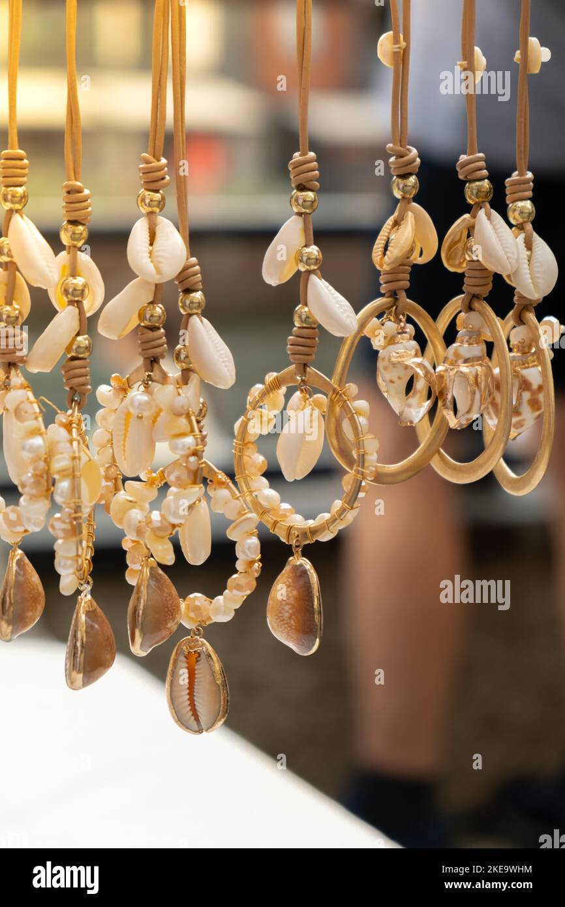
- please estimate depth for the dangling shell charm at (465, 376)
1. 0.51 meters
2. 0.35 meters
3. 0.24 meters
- 2
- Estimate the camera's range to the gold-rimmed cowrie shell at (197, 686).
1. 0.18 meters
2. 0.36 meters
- 2
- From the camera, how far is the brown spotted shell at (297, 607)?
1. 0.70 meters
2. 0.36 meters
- 2
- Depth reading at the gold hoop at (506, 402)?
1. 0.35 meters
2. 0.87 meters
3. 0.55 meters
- 1
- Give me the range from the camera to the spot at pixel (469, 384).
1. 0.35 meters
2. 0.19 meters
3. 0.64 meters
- 1
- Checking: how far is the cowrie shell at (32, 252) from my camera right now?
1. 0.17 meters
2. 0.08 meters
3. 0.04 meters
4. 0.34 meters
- 4
